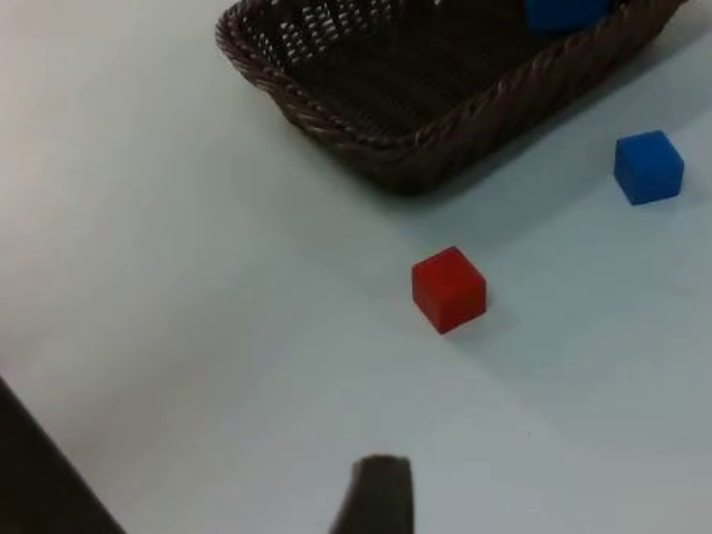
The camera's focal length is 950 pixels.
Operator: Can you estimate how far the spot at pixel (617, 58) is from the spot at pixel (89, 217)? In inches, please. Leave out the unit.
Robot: 13.7
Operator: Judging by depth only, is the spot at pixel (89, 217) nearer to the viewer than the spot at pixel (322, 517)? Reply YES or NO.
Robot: NO
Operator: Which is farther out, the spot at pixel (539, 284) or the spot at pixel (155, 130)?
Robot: spot at pixel (155, 130)
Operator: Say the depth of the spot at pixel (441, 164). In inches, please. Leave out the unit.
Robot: 21.4
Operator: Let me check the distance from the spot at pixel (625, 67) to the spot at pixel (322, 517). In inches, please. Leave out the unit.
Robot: 14.7
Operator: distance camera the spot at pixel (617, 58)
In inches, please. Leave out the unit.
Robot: 23.9
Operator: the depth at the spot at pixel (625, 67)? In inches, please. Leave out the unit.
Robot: 25.1
